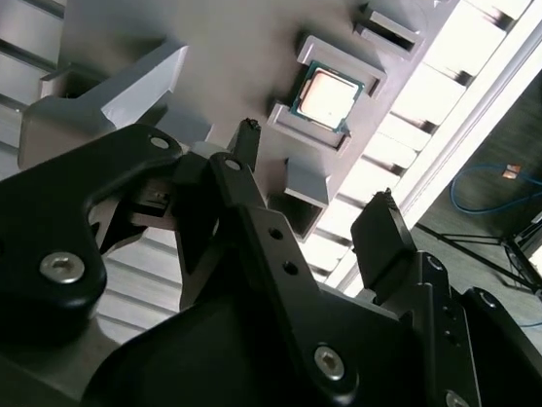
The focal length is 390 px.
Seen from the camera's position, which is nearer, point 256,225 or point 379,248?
point 256,225

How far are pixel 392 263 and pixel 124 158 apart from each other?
0.089 metres

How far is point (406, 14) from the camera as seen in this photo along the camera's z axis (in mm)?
231

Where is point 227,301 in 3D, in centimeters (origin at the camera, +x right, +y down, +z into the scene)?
(-0.8, 1.9, 7.5)

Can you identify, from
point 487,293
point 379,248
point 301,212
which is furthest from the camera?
point 301,212

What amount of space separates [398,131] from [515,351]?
0.694 ft

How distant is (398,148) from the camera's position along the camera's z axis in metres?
0.287

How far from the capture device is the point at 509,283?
1.455m

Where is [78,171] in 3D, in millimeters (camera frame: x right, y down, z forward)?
(-42, -7, 85)

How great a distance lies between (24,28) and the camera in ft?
0.843

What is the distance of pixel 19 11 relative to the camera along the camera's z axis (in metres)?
0.251

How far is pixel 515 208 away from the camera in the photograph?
1.295 meters

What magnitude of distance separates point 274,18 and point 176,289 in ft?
0.866

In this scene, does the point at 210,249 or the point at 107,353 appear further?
the point at 210,249

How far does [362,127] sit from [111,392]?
0.248 meters

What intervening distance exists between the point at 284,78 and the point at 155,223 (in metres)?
0.180

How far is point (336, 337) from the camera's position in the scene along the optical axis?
0.228 ft

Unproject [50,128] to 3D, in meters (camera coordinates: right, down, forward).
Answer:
(-0.076, -0.026, 0.134)

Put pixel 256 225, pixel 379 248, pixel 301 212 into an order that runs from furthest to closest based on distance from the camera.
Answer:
pixel 301 212 > pixel 379 248 > pixel 256 225

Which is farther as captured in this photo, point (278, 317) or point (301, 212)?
point (301, 212)

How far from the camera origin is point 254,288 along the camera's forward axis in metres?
0.078

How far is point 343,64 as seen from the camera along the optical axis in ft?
0.789

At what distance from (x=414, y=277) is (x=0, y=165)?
33.5 cm
